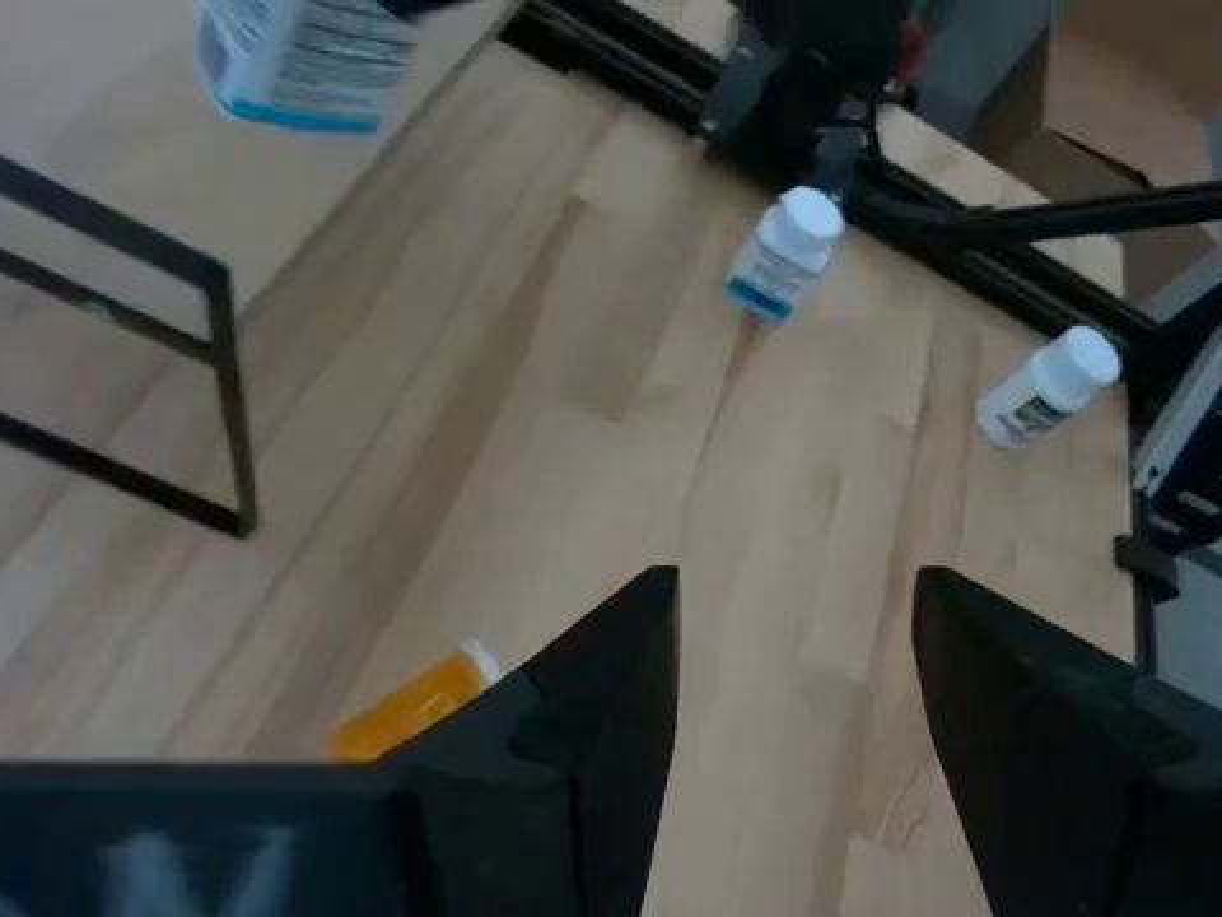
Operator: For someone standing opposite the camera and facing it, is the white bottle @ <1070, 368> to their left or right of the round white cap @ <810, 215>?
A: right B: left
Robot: B
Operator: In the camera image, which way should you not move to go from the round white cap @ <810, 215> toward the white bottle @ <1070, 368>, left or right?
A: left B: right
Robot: A
